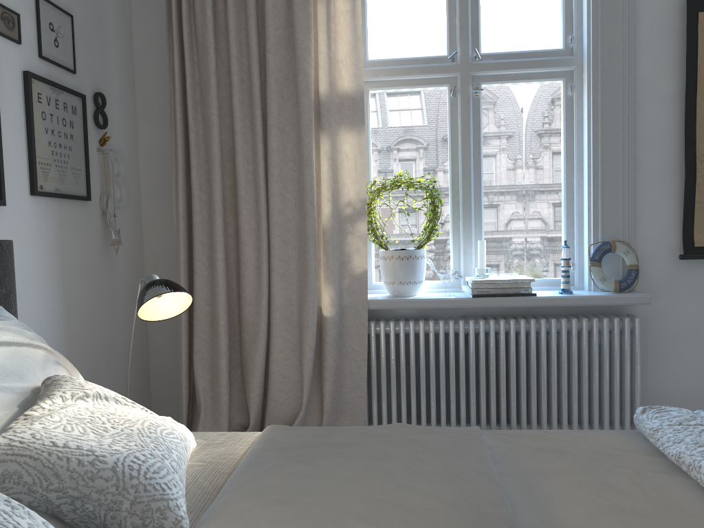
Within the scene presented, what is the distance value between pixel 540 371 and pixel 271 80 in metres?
1.70

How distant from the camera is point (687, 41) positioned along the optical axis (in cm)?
258

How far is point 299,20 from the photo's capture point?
2505 millimetres

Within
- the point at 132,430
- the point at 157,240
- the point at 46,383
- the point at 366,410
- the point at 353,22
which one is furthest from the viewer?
the point at 157,240

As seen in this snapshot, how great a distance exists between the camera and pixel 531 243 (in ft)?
9.38

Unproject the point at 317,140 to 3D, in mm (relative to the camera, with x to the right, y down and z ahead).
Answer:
(-149, -579, 2624)

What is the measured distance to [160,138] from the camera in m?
2.88

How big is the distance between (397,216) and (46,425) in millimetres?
2087

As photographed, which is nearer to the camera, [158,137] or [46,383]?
[46,383]

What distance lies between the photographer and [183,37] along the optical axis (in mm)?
2576

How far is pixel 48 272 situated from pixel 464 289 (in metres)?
1.70

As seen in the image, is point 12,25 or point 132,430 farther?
point 12,25

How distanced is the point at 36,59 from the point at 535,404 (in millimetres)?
2360

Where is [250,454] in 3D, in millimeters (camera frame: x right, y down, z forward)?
(-216, 383, 1301)

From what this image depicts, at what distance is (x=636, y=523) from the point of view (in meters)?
0.97

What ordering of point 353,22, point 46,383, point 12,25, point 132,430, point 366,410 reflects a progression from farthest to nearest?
point 366,410
point 353,22
point 12,25
point 46,383
point 132,430

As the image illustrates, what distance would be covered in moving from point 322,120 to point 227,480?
5.60 feet

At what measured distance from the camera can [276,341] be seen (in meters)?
2.59

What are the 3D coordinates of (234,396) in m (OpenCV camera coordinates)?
(-0.51, 0.53, 2.67)

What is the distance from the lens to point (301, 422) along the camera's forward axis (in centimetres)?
256

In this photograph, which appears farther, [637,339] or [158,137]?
[158,137]

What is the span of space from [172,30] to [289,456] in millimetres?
2068

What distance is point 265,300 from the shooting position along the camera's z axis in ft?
8.46
